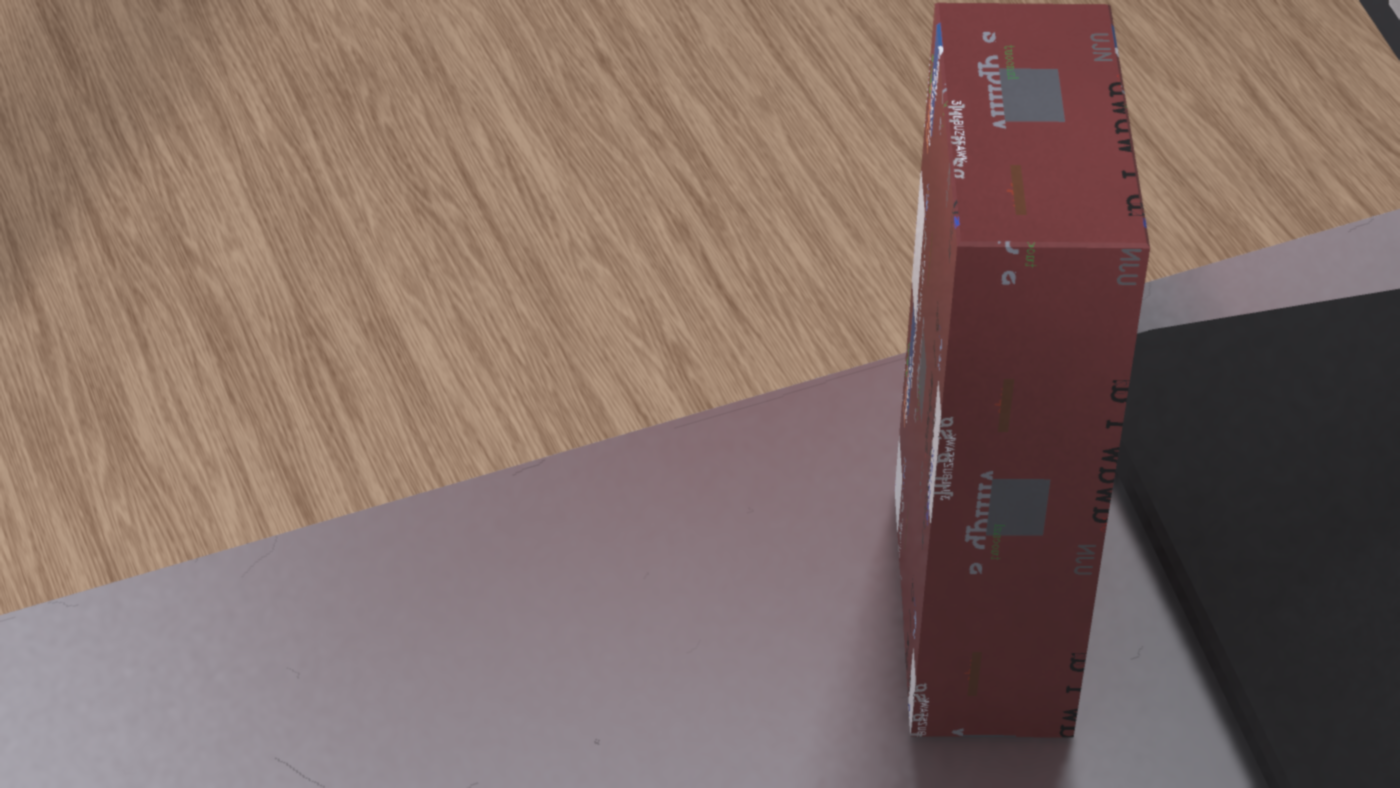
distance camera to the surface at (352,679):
74.5 cm
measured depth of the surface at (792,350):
185.0 cm
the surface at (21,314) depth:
186.6 cm
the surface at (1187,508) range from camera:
77.7 cm
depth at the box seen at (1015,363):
64.3 cm
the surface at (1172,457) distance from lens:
79.1 cm
